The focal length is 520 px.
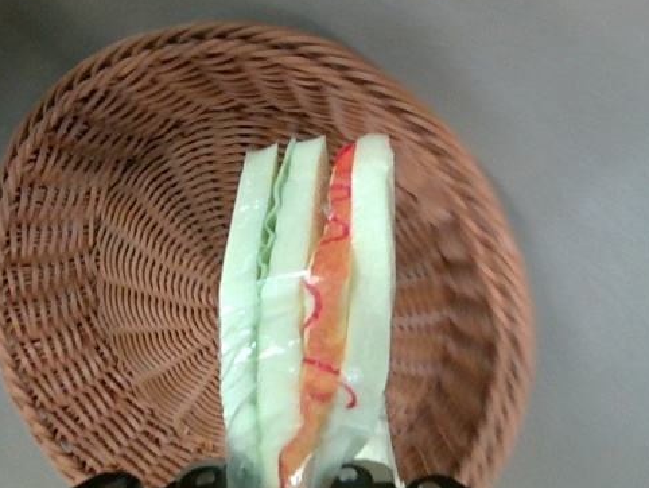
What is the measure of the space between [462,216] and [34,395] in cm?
25.5

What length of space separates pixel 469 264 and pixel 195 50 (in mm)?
155

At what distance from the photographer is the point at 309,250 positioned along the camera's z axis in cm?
13.5

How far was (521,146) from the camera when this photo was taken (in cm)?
25.5

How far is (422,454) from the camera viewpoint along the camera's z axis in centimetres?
27.6

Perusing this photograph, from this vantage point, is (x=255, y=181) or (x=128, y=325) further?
(x=128, y=325)

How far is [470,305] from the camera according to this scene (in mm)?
247

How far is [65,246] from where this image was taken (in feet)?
1.01

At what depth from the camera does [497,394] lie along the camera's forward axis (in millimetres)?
232

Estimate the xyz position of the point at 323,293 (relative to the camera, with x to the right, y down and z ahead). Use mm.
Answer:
(0, 12, 130)

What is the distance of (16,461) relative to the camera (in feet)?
1.32

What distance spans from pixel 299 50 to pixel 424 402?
0.623ft

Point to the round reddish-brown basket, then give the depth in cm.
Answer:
(81, 232), 31.1 cm

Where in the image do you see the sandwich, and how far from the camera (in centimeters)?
(309,328), 12.7 centimeters

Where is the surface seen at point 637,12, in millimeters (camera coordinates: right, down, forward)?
(147, -108, 229)

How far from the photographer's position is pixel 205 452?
1.089 feet

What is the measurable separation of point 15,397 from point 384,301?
26.2 centimetres

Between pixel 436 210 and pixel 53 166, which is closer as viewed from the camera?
pixel 436 210

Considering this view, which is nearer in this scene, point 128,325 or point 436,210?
point 436,210
